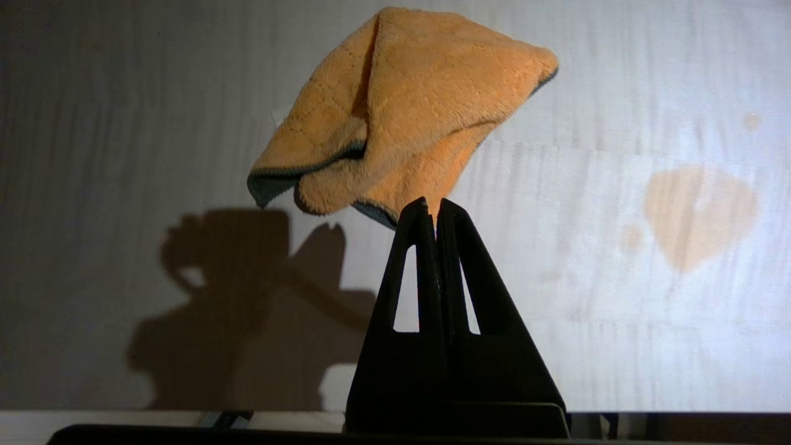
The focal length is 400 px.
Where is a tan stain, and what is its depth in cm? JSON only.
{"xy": [697, 213], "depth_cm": 33.4}
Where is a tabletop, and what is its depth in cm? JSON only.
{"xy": [618, 346], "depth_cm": 32.6}
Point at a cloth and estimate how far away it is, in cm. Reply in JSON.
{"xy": [401, 110], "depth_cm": 22.0}
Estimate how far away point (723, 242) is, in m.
0.34
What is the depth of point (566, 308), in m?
0.32
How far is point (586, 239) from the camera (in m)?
0.32
